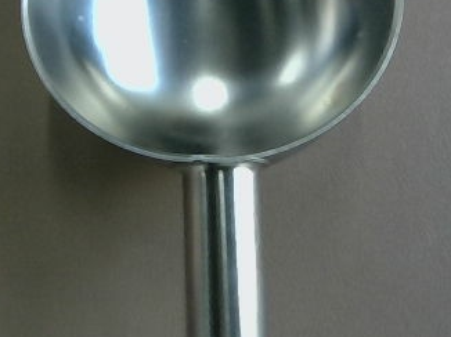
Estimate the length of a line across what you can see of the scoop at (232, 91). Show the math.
Real size ≈ 7.7 cm
Edges: (50, 91), (368, 91)
Size in the image = 368 − 50 = 318 px
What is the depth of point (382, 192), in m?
0.194
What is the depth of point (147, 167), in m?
0.197
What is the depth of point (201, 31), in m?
0.184
